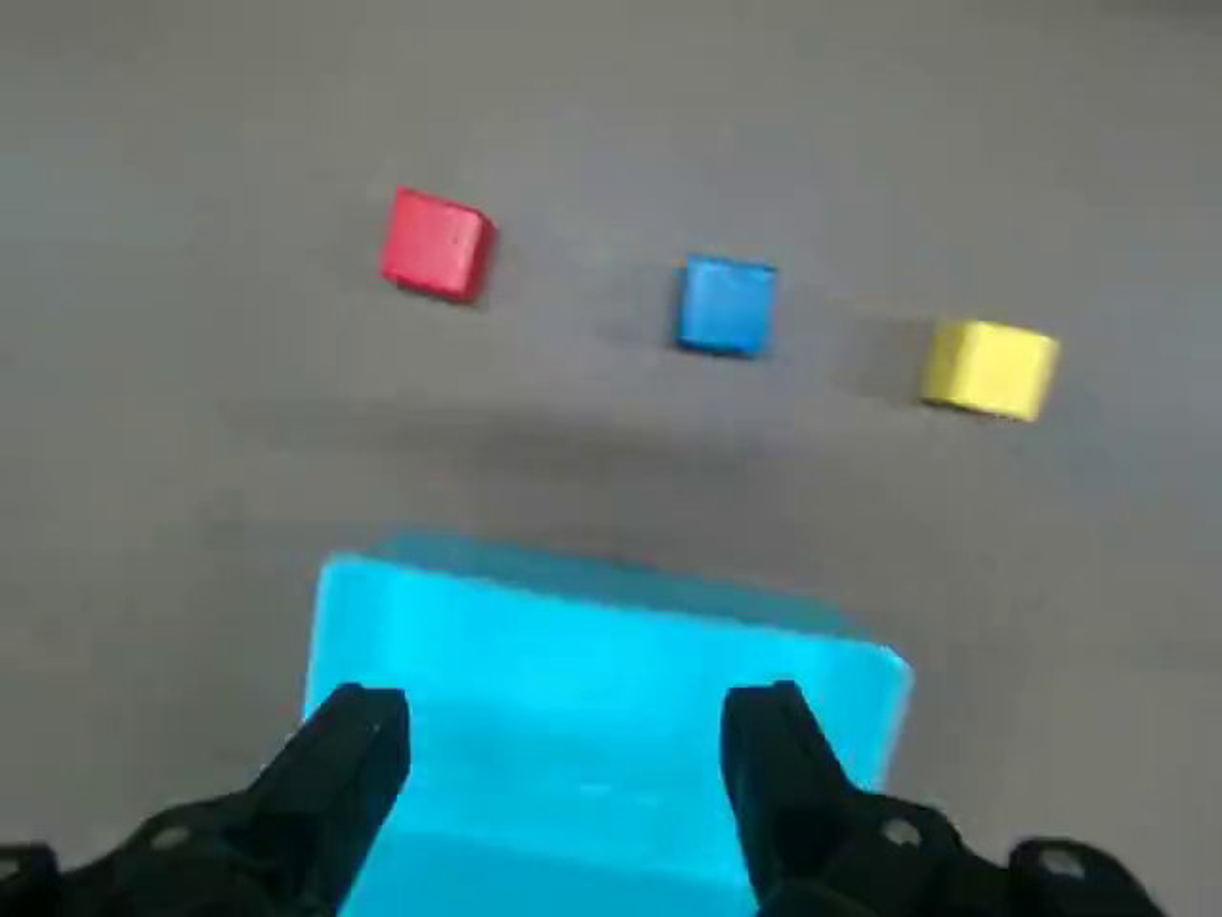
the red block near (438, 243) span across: 6.1 centimeters
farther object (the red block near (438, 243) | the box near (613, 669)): The box
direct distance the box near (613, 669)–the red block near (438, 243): 29.5 centimeters
